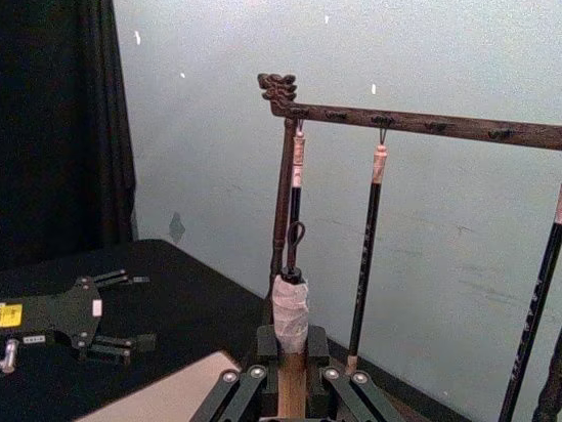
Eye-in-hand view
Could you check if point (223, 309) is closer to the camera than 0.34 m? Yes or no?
No
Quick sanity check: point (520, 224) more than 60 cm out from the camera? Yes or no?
No
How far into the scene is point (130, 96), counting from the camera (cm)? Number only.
92.4
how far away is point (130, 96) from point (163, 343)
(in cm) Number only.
60.3
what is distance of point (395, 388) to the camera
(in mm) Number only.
516
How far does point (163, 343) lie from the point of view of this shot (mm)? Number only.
571
